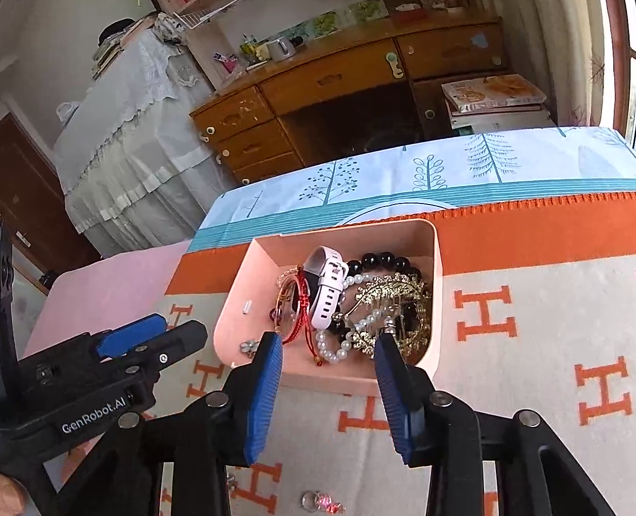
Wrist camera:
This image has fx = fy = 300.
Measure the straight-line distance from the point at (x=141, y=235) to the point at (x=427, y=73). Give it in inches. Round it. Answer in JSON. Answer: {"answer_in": 65}
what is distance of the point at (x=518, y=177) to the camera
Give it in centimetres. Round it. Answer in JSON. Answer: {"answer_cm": 26}
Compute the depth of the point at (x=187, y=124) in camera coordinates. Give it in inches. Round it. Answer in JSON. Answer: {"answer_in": 46}
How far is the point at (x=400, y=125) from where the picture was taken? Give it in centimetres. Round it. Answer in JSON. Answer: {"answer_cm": 121}
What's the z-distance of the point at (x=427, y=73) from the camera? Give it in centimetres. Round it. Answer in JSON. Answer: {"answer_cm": 77}
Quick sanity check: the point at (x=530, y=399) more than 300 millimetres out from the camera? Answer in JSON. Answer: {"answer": false}
